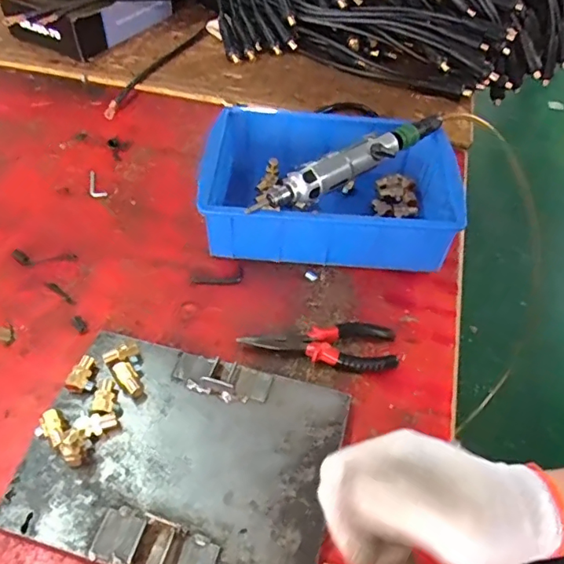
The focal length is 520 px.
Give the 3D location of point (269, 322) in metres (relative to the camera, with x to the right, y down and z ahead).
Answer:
(-0.013, 0.044, 0.556)

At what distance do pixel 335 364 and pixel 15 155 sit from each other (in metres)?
0.537

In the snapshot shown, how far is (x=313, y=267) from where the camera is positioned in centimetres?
60.8

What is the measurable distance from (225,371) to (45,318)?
20.5cm

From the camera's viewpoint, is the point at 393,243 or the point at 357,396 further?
the point at 393,243

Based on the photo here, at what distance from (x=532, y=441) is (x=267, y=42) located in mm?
1063

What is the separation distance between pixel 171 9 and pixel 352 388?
86.0cm

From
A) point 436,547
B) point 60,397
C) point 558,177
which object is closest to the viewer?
point 436,547

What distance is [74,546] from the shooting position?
1.288 ft

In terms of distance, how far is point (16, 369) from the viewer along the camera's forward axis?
50.5 cm

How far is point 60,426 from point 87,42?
69.5 cm

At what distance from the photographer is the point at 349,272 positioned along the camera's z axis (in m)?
0.606

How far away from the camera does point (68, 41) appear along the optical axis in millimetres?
867

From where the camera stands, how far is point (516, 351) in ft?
4.693

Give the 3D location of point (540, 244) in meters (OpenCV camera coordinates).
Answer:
(0.837, -0.121, 1.672)

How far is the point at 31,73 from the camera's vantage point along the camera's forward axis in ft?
2.882

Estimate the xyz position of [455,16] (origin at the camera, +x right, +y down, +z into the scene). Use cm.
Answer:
(29.9, -45.8, 88.9)

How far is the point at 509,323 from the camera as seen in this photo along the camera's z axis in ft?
4.937

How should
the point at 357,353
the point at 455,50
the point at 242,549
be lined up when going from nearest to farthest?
the point at 242,549, the point at 357,353, the point at 455,50

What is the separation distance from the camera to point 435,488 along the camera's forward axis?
0.892 ft

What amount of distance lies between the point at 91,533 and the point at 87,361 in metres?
0.148

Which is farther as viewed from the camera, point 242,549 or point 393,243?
point 393,243

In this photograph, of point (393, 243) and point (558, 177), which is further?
point (558, 177)
